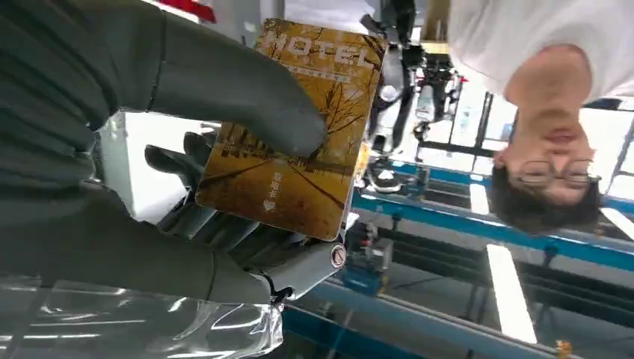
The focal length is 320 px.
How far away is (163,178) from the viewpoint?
333.8cm

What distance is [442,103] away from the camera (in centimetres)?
389.9

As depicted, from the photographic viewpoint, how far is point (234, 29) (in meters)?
1.234

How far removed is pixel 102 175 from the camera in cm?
326.4

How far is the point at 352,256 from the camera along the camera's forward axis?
223.1 cm

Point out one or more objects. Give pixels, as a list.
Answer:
- hotel card (312,193)

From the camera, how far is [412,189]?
426.7 centimetres

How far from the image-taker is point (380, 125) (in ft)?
5.838

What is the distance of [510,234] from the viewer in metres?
3.753
